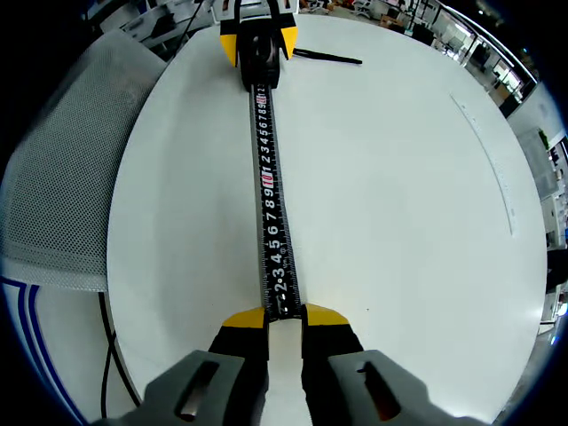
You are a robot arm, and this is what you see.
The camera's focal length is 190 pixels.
If I'm looking through this camera, how far away is point x=390, y=161? Use a full sentence.

Point x=390, y=161 appears at a camera distance of 6.1 in.

Between point x=327, y=105 and point x=414, y=327, what's closest to the camera? Use a full sentence.

Out of point x=327, y=105 and point x=414, y=327, closest to the camera is point x=414, y=327.

quick q: point x=186, y=258 farther from cam than point x=381, y=94?

no

